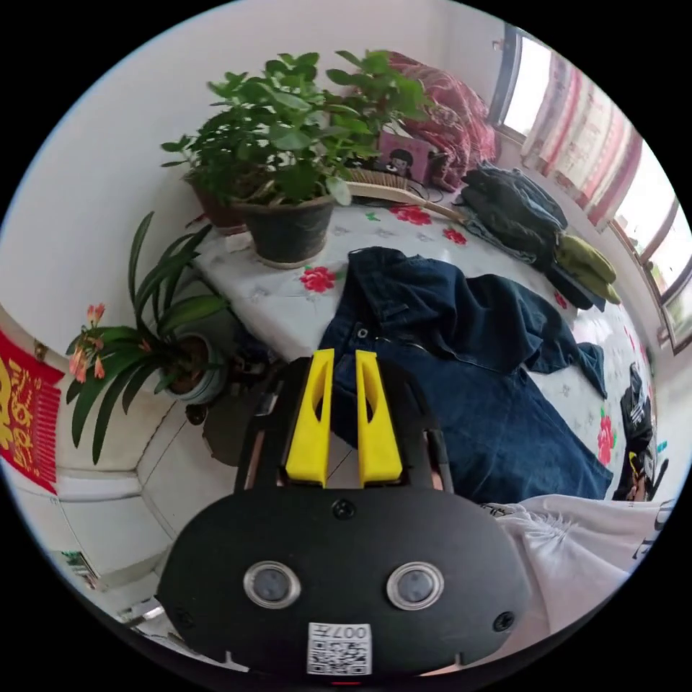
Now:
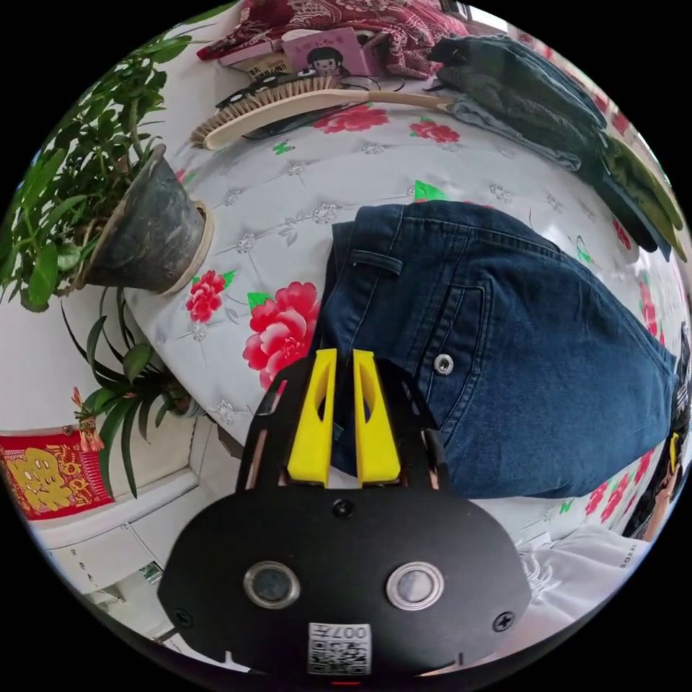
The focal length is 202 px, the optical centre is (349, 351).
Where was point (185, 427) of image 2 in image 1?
[150, 423]
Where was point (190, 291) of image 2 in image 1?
[302, 273]
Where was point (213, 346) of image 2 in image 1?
[323, 308]
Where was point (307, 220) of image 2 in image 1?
hidden
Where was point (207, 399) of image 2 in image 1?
[308, 339]
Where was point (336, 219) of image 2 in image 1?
hidden
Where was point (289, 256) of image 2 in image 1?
hidden
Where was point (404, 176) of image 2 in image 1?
[437, 258]
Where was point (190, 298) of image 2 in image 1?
[302, 276]
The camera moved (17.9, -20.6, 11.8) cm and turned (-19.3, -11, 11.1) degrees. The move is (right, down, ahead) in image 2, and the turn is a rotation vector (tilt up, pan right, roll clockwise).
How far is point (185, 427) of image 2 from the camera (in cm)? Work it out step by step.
Match in image 1: (150, 423)
Lens distortion: too large to triangulate
Estimated depth ≈ 121.0 cm
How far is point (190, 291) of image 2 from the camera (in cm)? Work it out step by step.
Match in image 1: (302, 273)
Lens distortion: too large to triangulate
Estimated depth ≈ 25.9 cm
